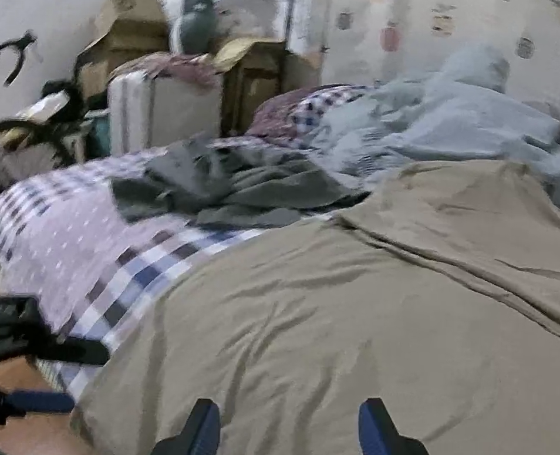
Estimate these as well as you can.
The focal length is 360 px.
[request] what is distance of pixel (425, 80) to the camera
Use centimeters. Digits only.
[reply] 88.0
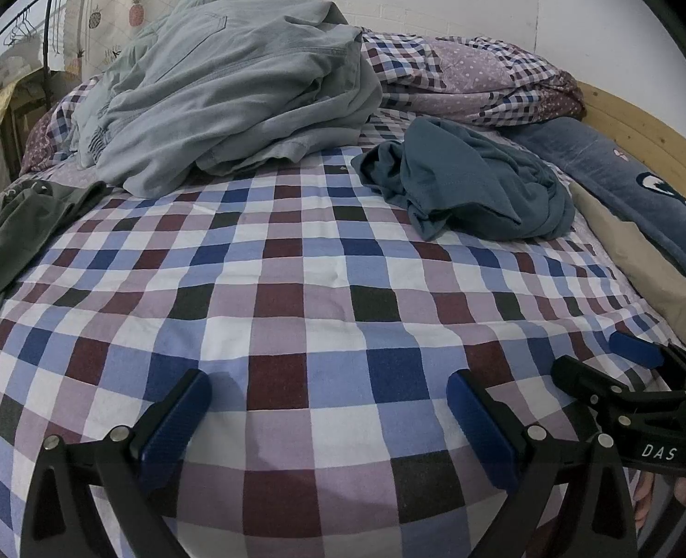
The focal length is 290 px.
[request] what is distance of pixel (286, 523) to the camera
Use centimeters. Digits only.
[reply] 6.6
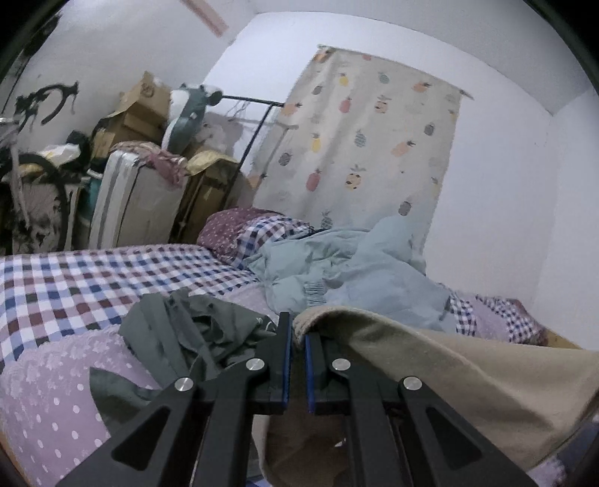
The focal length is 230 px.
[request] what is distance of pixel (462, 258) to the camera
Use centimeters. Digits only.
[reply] 116.7
